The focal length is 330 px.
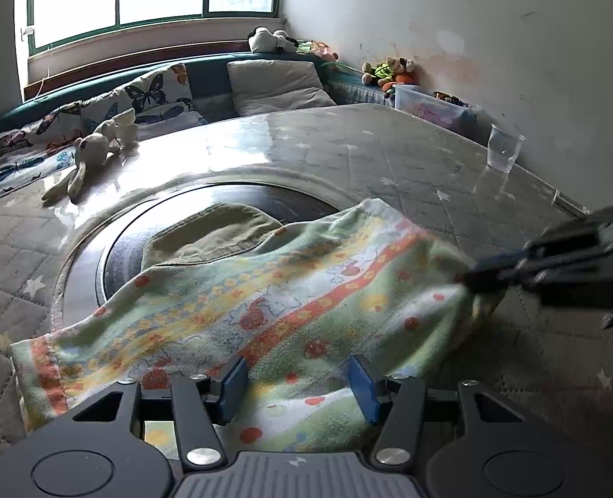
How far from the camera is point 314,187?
1.158 ft

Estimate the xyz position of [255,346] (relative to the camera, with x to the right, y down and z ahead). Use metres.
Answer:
(-0.027, 0.051, 0.164)

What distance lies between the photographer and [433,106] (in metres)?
1.457

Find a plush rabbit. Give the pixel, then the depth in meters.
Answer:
[93,153], 0.366 meters

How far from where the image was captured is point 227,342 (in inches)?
6.52

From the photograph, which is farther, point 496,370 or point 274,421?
point 496,370

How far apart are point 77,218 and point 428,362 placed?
34.9cm

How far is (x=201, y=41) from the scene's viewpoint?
201.3cm

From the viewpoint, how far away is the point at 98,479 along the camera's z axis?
0.130 feet

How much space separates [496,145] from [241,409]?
1.860ft

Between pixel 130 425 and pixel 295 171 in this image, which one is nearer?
pixel 130 425

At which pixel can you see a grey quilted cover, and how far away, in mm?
(406,161), 450 mm

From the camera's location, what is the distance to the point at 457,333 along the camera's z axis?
17.9cm

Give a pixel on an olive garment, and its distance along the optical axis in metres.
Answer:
[210, 235], 0.253 metres

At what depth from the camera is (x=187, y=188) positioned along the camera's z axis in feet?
1.108

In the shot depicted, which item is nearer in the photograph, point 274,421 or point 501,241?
point 274,421

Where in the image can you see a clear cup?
(504, 148)

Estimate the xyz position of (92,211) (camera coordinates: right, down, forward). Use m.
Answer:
(-0.231, -0.047, 0.295)

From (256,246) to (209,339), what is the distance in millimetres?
91

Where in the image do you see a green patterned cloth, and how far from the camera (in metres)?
(279, 309), 0.181 metres

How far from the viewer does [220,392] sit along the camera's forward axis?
9.5 cm

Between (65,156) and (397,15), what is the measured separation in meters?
2.026
